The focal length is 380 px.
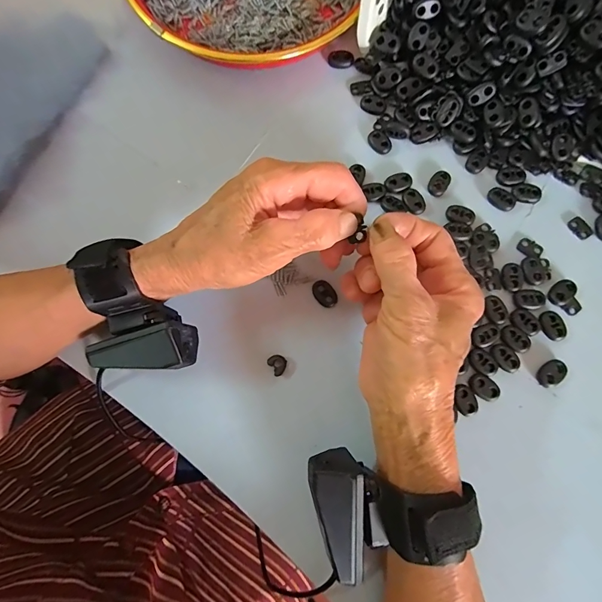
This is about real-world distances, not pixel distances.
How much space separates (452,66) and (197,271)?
10.19 inches

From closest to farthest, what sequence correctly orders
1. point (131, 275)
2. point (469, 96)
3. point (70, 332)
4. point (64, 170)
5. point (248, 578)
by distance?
1. point (131, 275)
2. point (70, 332)
3. point (469, 96)
4. point (64, 170)
5. point (248, 578)

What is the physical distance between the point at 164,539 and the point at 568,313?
0.38 meters

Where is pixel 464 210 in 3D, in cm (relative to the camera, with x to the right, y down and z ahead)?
(12.6, -6.9, 29.2)

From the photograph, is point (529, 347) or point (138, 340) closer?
point (138, 340)

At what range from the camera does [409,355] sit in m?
0.20

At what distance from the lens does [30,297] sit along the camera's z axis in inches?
9.24

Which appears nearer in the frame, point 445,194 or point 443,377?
point 443,377

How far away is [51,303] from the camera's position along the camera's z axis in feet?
0.76

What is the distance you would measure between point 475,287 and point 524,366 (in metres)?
0.10

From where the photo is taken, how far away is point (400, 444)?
0.21 metres

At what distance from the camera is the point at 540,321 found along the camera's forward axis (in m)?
0.27

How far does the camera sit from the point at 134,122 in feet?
1.10

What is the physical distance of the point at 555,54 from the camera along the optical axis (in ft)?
0.89

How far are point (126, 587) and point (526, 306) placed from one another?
0.36 metres

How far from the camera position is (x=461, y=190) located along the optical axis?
0.30 m

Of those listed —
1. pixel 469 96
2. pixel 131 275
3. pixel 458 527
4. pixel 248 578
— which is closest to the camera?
pixel 458 527

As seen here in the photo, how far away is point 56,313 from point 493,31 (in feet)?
1.19

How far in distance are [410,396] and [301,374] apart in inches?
3.86

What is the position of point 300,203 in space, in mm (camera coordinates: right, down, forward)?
(-1, -57, 222)

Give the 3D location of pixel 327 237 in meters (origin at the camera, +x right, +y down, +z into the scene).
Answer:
(0.015, -0.035, 0.209)

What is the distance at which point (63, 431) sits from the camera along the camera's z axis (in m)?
0.39

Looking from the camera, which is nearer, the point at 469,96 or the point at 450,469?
the point at 450,469
